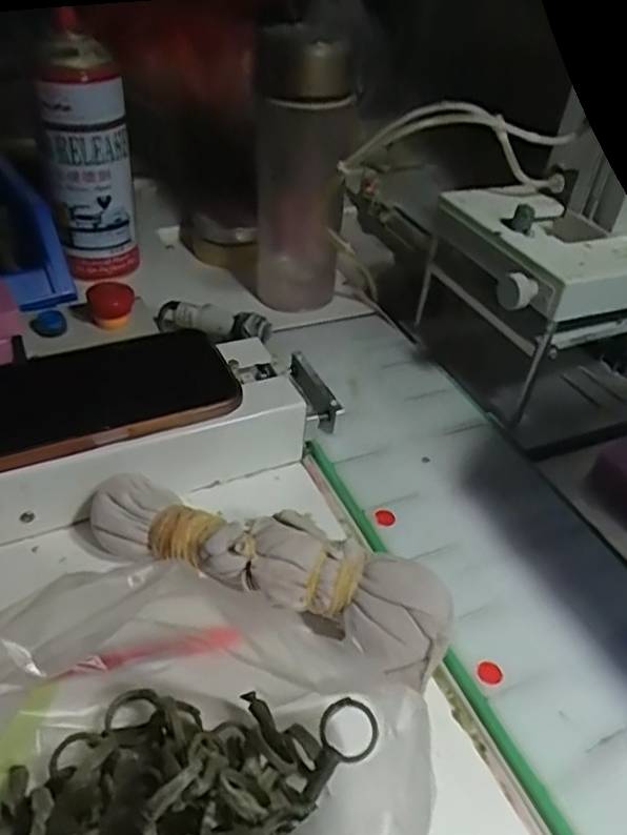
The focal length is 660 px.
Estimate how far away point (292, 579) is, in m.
0.291
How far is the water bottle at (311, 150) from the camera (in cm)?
49.2
